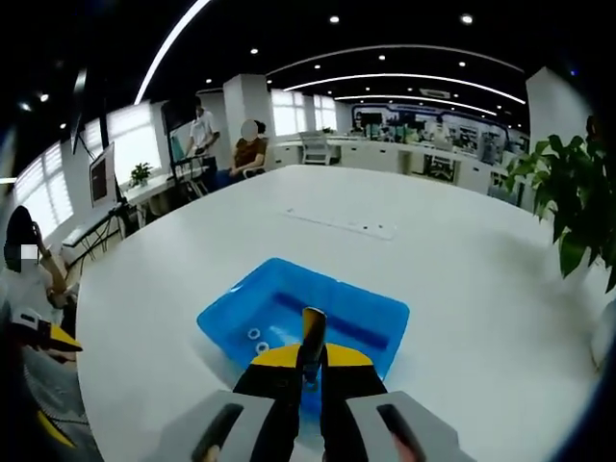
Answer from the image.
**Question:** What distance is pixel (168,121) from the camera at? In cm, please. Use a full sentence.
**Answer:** Along the camera's viewing axis, pixel (168,121) is 128.5 centimetres out.

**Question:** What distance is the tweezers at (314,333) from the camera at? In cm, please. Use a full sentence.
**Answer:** Along the camera's viewing axis, the tweezers at (314,333) is 8.1 centimetres out.

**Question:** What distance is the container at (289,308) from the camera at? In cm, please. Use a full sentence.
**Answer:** Along the camera's viewing axis, the container at (289,308) is 23.7 centimetres out.

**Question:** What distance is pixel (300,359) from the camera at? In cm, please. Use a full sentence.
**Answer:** Along the camera's viewing axis, pixel (300,359) is 8.3 centimetres out.

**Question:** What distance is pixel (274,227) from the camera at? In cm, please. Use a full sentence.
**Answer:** Along the camera's viewing axis, pixel (274,227) is 43.6 centimetres out.

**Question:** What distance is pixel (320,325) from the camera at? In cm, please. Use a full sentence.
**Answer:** Along the camera's viewing axis, pixel (320,325) is 7.7 centimetres out.

